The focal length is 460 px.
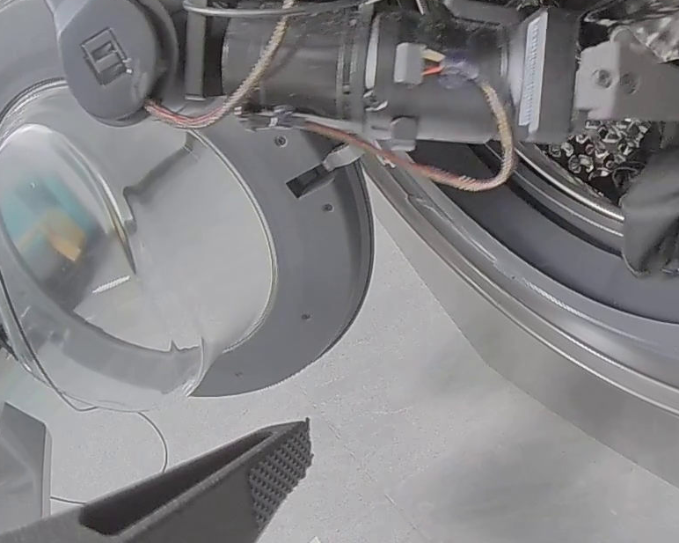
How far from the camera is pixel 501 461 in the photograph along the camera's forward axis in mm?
548

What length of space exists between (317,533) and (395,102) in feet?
2.167

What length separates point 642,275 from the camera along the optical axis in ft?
0.788

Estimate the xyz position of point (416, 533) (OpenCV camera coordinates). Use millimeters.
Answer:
(77, 338, 557)

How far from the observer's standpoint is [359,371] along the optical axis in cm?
82.9

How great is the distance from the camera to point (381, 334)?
85.9 centimetres

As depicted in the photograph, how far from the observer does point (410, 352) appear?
2.569 ft

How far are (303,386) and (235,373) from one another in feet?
1.257

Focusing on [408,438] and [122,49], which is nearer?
[122,49]

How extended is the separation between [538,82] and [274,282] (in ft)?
1.057

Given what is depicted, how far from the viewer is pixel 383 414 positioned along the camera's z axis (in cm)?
72.9

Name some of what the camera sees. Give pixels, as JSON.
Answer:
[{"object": "round glass door", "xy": [125, 228]}]

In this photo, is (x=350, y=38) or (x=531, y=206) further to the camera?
(x=531, y=206)

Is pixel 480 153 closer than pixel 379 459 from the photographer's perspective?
Yes

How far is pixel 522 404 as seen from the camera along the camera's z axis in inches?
22.85

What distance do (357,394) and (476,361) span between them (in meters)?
0.220

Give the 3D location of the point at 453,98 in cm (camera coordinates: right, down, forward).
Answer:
(4.2, -6.8, 16.8)

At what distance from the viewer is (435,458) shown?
24.23 inches
